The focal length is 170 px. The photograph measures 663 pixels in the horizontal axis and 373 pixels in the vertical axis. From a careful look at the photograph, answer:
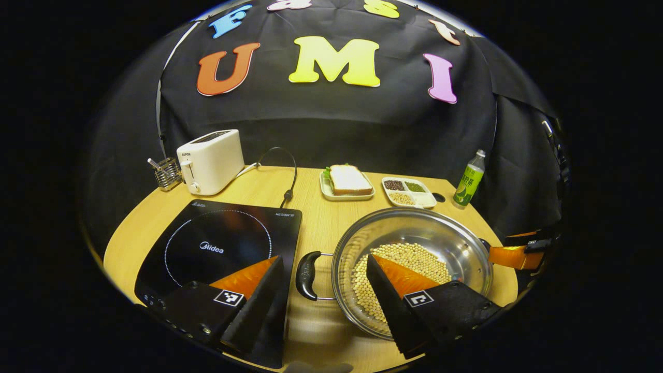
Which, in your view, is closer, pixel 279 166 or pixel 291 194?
pixel 291 194

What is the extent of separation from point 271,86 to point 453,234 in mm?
745

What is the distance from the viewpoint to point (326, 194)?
41.2 centimetres

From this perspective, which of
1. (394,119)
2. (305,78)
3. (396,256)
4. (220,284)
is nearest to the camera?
(220,284)

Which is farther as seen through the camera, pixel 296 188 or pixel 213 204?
pixel 296 188

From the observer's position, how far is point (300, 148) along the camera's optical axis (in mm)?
619

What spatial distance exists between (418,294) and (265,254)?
0.204 meters

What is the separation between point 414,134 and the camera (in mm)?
596

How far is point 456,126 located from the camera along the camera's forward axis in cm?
54.4

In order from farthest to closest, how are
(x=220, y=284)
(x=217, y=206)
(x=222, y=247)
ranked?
(x=217, y=206) → (x=222, y=247) → (x=220, y=284)

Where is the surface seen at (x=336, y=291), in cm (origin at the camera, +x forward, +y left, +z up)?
(14.0, -0.7, -12.1)

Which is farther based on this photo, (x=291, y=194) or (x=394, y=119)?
(x=394, y=119)

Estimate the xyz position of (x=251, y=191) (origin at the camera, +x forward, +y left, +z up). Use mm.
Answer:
(422, 216, -10)

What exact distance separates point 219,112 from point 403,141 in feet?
2.535

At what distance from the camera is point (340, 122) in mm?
575

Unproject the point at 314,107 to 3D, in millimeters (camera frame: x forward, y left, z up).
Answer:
(542, 57, 338)

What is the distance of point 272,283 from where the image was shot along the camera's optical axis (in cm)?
10.4

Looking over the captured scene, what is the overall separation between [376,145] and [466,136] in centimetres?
48.9

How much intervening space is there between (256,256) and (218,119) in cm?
63.7

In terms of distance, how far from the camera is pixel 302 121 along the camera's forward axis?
0.564 metres

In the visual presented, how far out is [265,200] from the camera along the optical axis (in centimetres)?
39.5

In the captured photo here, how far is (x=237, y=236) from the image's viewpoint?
225 millimetres

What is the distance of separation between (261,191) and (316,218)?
0.187 m
